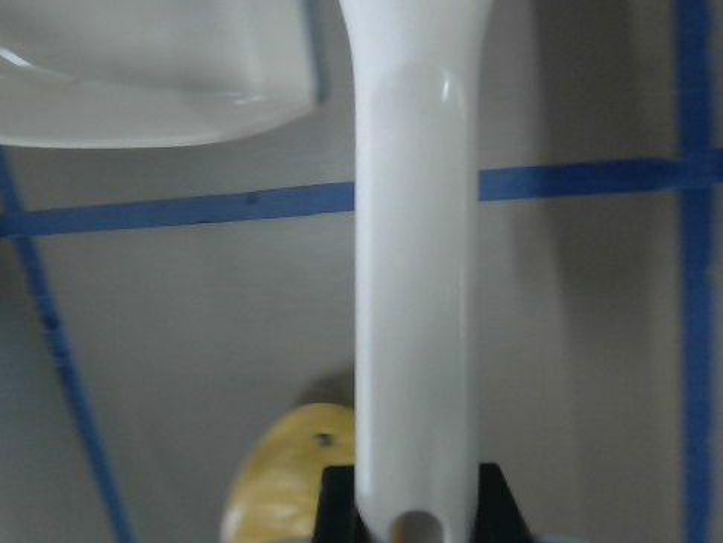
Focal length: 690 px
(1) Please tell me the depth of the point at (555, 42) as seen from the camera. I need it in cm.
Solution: 19.0 centimetres
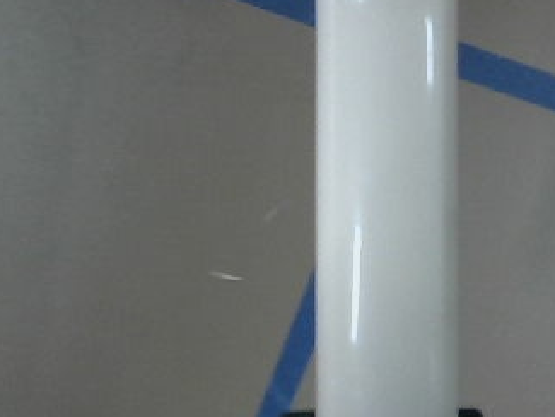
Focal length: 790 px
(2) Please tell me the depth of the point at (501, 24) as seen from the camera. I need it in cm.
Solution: 21.4 centimetres
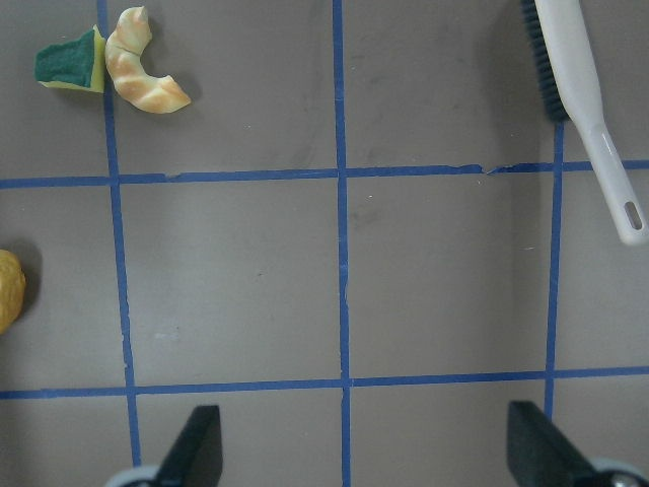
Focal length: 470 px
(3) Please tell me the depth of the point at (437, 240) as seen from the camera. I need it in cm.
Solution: 52.2 centimetres
